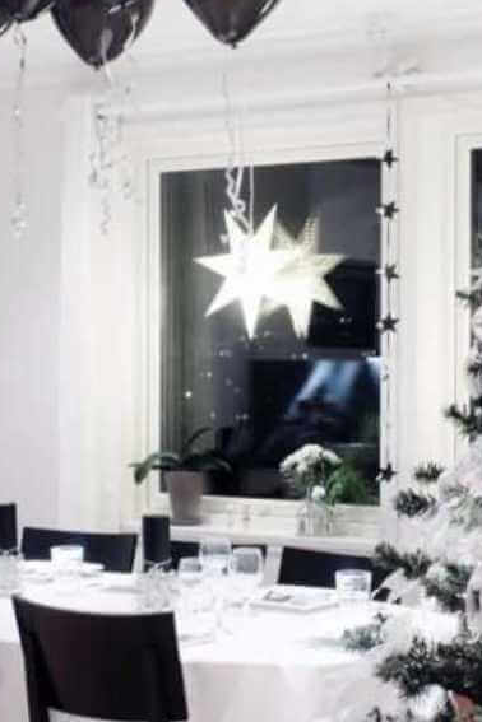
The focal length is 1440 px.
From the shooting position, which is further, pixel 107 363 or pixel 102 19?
pixel 107 363

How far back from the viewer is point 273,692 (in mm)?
3068

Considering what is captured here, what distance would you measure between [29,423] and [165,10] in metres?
1.88

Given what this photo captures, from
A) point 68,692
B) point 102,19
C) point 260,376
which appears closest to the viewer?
point 68,692

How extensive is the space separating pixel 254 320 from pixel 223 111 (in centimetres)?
86

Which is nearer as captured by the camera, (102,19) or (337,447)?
(102,19)

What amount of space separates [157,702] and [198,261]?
11.1 ft

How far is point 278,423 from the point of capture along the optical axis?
5.94 m

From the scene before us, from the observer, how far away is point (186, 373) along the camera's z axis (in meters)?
6.19

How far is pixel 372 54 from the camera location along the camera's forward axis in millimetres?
5498

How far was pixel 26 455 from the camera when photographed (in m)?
6.21

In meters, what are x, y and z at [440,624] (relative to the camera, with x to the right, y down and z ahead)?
(0.28, 0.37, 2.01)

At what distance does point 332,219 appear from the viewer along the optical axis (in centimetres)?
590

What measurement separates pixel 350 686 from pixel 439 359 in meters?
2.52

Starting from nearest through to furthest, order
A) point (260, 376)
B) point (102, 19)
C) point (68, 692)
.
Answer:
1. point (68, 692)
2. point (102, 19)
3. point (260, 376)

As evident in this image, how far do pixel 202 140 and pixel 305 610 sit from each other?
2893 millimetres

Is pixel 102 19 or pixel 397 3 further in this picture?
pixel 397 3

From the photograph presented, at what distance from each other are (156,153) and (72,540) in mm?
2039

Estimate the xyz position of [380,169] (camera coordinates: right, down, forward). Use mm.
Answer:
(551, -753, 5717)

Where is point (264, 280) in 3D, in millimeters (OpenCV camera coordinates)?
(98, -332, 6011)

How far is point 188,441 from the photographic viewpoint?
6146 mm

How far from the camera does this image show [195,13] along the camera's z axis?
395 centimetres

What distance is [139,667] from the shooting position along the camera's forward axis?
3.06 meters
